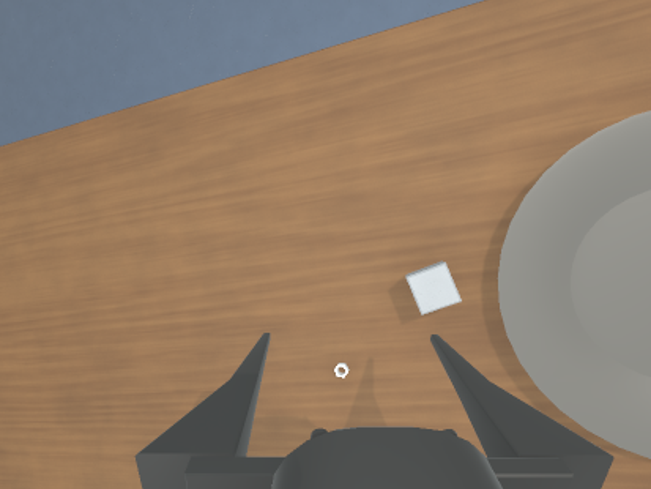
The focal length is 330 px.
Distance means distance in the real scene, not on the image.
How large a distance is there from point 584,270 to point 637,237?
0.117ft

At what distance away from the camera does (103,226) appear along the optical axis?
1.037ft

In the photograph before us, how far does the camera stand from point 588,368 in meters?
0.21

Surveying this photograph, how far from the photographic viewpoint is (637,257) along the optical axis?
0.695 feet

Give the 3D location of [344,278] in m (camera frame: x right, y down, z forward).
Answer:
(0.015, 0.027, 0.260)

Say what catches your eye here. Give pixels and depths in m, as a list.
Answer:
- plate [628,284]: 0.213 m
- cube [432,287]: 0.218 m

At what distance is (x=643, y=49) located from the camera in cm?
21.7

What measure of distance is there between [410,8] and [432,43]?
0.80 meters

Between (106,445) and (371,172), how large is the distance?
1.177 feet

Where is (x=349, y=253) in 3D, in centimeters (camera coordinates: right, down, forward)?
(1.8, 0.7, 25.9)

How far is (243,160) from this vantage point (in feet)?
0.93

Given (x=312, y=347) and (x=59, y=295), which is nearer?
(x=312, y=347)

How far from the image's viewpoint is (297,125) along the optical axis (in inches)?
10.67

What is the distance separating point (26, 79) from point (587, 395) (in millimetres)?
1746

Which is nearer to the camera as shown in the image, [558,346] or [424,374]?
[558,346]

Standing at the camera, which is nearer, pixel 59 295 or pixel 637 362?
pixel 637 362

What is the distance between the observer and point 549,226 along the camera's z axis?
0.22 meters

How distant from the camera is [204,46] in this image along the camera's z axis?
1.03 metres
